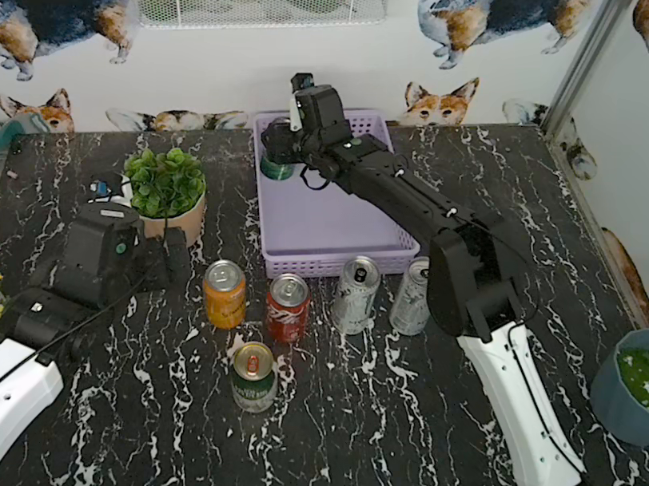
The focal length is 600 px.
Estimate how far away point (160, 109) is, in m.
1.245
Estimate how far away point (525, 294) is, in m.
1.000
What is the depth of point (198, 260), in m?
1.041
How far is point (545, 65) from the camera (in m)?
1.163
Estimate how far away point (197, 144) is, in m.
1.228
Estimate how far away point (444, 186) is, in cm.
115.6
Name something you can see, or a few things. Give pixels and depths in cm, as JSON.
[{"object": "orange soda can", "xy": [225, 283], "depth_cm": 89.3}]
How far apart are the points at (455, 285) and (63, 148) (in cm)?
85.4
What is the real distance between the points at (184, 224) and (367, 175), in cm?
32.8
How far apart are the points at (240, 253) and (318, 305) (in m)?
0.165
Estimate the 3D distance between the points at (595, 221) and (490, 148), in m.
0.237
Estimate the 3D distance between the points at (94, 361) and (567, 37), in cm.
102.3
